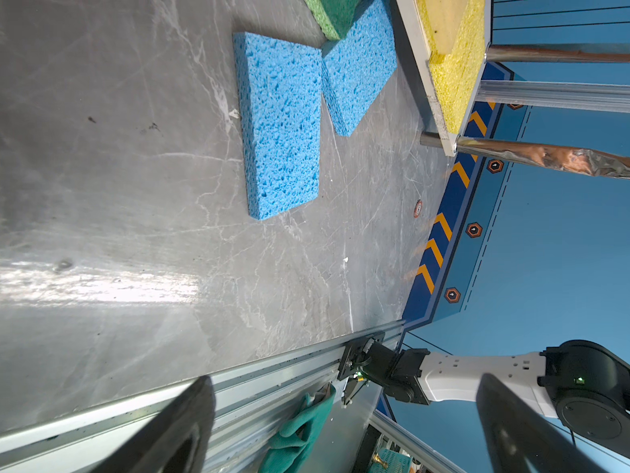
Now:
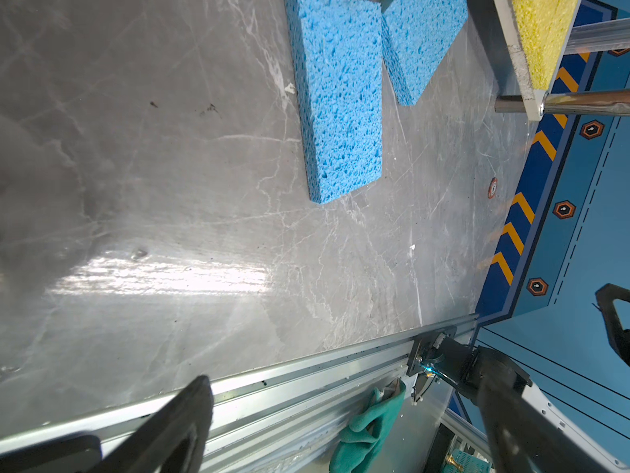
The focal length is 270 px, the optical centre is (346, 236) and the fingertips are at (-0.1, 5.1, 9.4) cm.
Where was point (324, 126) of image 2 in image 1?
[266, 150]
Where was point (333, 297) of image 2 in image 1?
[267, 306]
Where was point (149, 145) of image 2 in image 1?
[84, 158]
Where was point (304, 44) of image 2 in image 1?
[249, 78]
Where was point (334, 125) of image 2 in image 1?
[275, 150]
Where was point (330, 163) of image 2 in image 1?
[270, 183]
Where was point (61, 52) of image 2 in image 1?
out of view
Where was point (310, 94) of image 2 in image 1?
[253, 122]
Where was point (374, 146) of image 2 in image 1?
[311, 170]
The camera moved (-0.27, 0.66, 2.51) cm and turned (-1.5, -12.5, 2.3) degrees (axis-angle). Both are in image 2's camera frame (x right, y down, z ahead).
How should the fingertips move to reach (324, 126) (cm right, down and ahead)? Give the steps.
Match in image 1: (266, 150)
Lens distortion: small
With the camera's turn undone = (266, 150) rotated by (1.5, 12.5, -2.3) degrees = (323, 148)
Shift in y = 148 - 126 = 22 px
Pixels from centre = 148 - 236 = -88 px
Depth = (focal length × move down - pixels from centre × move ahead) / shift = (270 × 0.66 - (-88) × 2.51) / 22 = (178.2 - (-220.88)) / 22 = 399.08 / 22 = 18.1 cm
Right of the camera ≈ -1.5 cm
Down from the camera ≈ -6.9 cm
From the fingertips = (right, down, depth) - fingertips = (-1.5, -6.9, 18.1) - (-0.1, 5.1, 9.4) = (-1.4, -12.0, 8.7) cm
Between the fingers? no
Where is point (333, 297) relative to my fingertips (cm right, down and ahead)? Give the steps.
Match in image 1: (267, 306)
Lens distortion: small
With the camera's turn undone = (267, 306) rotated by (1.5, 12.5, -2.3) degrees = (331, 298)
Shift in x = 331 - 333 = -2 px, too small to triangulate
Depth by eye ≈ 26.8 cm
Right of the camera ≈ -1.4 cm
Down from the camera ≈ 5.6 cm
From the fingertips = (right, down, depth) - fingertips = (-1.4, 5.6, 26.8) - (-0.1, 5.1, 9.4) = (-1.3, 0.5, 17.4) cm
Between the fingers? no
